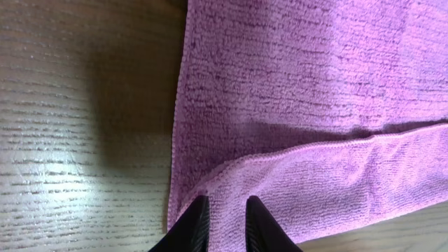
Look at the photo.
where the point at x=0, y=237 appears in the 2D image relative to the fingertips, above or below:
Below.
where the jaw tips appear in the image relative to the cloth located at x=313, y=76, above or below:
Below.
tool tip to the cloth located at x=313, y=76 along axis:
7 cm.
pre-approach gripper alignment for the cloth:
Right 6 cm, up 4 cm.
